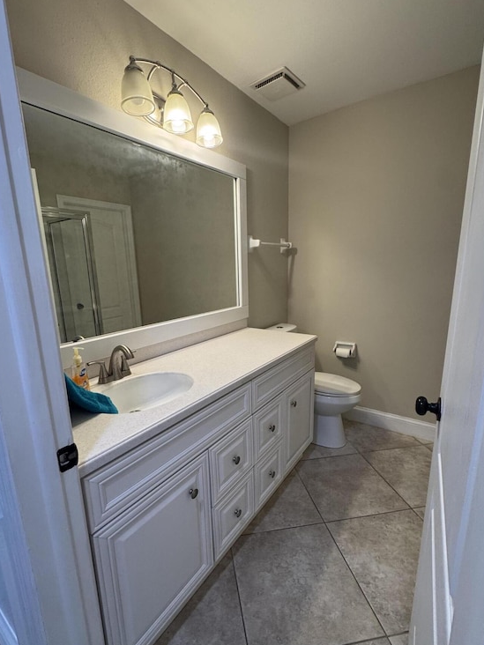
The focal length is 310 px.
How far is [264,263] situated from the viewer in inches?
95.3

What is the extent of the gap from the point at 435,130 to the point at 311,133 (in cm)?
85

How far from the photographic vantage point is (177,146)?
1.58 metres

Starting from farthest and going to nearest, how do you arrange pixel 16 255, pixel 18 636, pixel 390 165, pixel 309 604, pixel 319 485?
pixel 390 165 → pixel 319 485 → pixel 309 604 → pixel 18 636 → pixel 16 255

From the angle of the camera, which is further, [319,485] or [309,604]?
[319,485]

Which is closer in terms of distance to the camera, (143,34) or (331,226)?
(143,34)

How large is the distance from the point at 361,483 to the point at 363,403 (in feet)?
2.62

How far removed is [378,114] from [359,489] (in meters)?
2.48

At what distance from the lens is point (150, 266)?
61.8 inches

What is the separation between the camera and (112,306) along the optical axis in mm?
1377

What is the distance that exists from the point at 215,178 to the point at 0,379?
1712mm

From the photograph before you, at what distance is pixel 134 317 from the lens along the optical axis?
4.82 ft

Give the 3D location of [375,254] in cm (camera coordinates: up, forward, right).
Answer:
(51, 235, 99)

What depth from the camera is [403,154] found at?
2165 mm

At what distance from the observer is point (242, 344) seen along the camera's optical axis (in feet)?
5.87

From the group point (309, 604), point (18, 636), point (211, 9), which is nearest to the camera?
point (18, 636)

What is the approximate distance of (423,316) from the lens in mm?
2233

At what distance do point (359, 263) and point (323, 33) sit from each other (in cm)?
138

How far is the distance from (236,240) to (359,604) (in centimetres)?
196

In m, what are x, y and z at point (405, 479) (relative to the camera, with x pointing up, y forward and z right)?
(-0.98, 1.93, 1.01)

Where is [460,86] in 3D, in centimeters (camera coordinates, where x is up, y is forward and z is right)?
(143, 196, 132)

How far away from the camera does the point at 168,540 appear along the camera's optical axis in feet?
3.30
